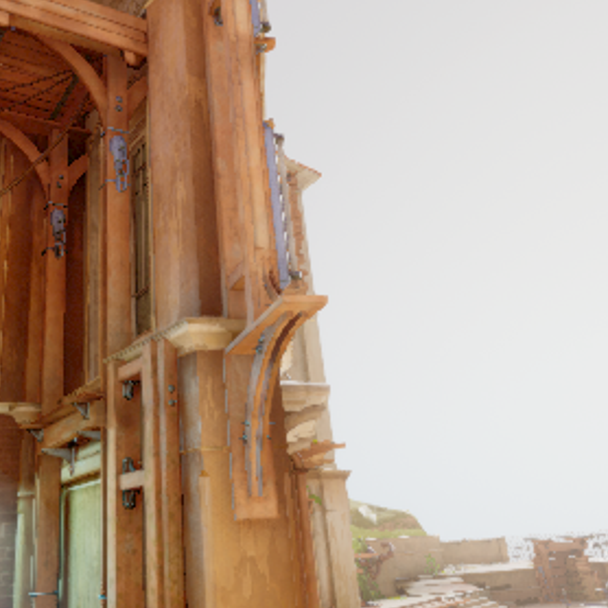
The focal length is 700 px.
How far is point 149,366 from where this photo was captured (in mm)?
5378

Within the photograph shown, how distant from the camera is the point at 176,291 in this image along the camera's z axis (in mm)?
5949

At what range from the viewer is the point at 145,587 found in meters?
5.42

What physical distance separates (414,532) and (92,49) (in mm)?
26760

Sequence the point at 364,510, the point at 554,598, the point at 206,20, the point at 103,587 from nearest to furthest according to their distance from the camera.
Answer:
the point at 103,587 < the point at 206,20 < the point at 554,598 < the point at 364,510

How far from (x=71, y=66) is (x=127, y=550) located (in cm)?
476

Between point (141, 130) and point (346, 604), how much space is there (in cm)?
1258

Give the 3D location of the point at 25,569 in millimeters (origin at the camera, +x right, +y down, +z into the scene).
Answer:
(-2885, 2702, 7122)

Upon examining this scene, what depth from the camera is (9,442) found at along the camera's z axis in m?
7.43

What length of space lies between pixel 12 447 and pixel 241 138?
14.5ft

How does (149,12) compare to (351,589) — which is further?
(351,589)

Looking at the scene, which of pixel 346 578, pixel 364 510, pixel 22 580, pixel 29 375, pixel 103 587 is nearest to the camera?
pixel 103 587

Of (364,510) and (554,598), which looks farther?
(364,510)

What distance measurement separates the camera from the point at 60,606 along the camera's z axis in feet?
23.6

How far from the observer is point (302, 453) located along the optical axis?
37.9 ft

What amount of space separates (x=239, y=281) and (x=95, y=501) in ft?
9.71

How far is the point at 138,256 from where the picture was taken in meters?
8.19

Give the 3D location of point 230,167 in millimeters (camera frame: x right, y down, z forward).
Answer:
(-654, -1195, 5940)

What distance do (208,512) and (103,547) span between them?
1326mm

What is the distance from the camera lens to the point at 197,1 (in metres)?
6.69

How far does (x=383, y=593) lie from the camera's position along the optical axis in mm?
26512

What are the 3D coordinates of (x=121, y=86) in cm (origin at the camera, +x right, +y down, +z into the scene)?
(-197, -234, 714)

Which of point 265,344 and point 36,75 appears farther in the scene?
point 36,75
